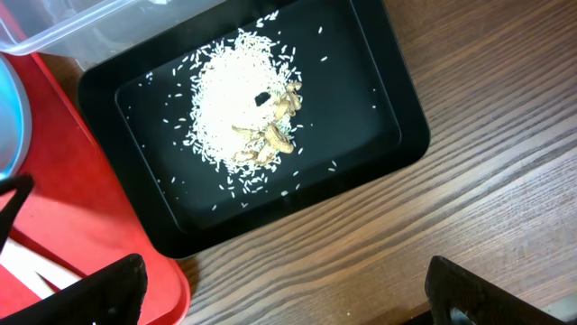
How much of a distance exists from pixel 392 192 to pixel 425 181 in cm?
3.4

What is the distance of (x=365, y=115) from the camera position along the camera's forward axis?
0.933ft

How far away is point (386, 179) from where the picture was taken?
0.970ft

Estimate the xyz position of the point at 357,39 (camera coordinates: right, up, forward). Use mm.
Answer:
(67, 115, 274)

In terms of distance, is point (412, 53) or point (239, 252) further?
point (239, 252)

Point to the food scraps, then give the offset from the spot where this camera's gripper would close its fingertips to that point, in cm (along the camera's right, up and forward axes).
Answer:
(239, 108), offset (-4.4, 8.6, 18.6)

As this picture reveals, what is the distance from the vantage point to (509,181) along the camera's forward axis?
294mm

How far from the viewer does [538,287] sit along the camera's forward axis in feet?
1.017

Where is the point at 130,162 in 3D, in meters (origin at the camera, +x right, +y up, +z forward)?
(-0.149, -0.001, 0.279)

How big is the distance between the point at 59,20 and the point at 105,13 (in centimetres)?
14.1

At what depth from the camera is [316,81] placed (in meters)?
0.280

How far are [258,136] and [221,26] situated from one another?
0.105 m

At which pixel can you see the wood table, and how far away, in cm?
[487,162], 29.1 cm

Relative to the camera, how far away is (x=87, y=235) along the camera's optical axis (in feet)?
1.014

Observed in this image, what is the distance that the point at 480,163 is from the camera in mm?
291

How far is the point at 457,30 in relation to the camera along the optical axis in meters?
0.273

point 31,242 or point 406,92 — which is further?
point 31,242

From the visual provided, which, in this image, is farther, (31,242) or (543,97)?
(31,242)

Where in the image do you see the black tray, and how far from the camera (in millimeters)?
(361, 54), 276 millimeters

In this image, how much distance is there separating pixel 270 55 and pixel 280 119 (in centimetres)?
6.1
